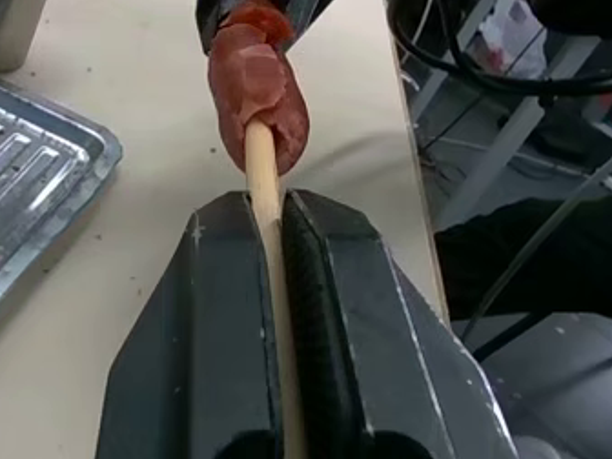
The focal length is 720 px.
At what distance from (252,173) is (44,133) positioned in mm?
202

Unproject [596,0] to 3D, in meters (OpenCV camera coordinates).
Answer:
(0.145, -0.115, 0.373)

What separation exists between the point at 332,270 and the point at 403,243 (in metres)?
0.286

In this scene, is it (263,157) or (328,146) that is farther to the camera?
(328,146)

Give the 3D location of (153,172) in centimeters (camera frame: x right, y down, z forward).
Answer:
(-6.7, -2.5, 31.1)

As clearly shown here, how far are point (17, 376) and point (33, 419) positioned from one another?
0.58 inches

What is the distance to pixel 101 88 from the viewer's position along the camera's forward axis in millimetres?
346

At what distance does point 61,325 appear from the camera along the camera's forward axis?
22.6 cm

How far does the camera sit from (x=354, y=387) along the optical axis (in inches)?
2.53

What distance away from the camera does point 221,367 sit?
0.064 m

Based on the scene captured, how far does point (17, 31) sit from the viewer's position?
1.015 feet

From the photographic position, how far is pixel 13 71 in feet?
1.065

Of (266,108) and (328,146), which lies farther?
(328,146)

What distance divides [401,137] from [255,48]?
11.97 inches

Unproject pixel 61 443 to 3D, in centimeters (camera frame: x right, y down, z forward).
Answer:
(-6.8, 6.0, 19.8)

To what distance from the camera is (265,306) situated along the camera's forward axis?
0.231 ft

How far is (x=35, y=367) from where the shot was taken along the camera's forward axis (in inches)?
8.30

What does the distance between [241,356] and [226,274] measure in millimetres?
10

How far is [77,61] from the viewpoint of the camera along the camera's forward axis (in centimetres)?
35.5
